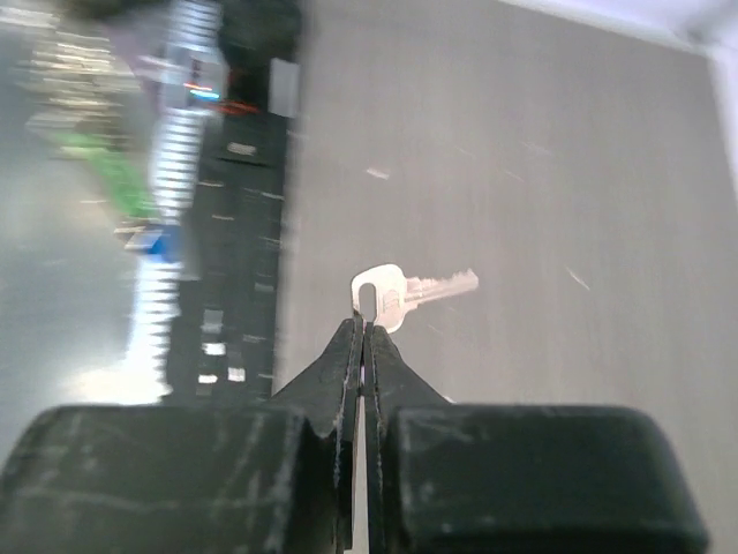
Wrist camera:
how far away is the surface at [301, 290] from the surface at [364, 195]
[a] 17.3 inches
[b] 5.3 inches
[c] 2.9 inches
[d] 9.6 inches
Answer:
[b]
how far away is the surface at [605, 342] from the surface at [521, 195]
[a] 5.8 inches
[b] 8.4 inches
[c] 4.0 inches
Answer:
[b]
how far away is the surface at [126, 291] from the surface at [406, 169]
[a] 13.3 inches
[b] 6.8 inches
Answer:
[a]
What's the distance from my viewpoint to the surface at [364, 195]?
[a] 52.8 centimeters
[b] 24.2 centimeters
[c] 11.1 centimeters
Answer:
[a]
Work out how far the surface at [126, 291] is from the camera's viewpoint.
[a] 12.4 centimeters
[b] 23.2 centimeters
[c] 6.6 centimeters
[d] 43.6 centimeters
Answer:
[d]
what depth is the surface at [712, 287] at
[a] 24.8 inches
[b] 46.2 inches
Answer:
[a]
